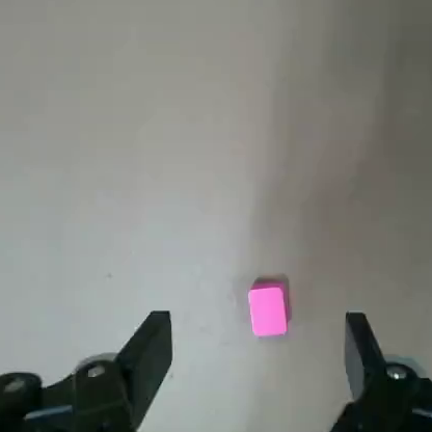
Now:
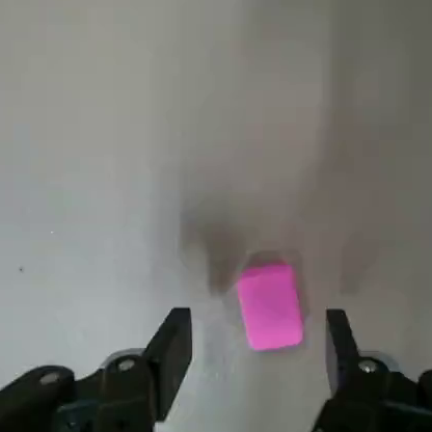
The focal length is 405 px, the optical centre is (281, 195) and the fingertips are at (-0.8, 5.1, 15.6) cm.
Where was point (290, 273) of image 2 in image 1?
[282, 288]
